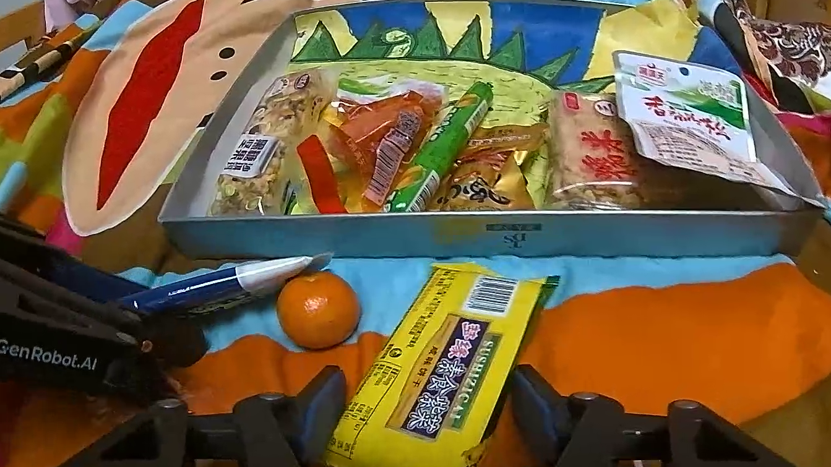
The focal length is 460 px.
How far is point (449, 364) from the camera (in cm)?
14.2
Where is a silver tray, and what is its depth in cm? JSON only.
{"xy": [485, 235], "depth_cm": 20.1}
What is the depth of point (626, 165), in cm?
21.3
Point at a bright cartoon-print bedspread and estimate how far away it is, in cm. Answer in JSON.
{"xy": [671, 334], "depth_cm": 16.0}
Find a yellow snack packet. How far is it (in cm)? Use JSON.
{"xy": [441, 377], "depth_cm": 13.9}
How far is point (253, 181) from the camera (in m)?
0.23
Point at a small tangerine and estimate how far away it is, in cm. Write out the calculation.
Position in the image: (317, 308)
Opposite edges: (281, 325), (356, 295)
Size in the image = sqrt((356 - 281)^2 + (325 - 295)^2) = 81 px
True size ≈ 3.3 cm
Depth = focal length * true size / size in the image = 460 * 3.3 / 81 = 18.7 cm
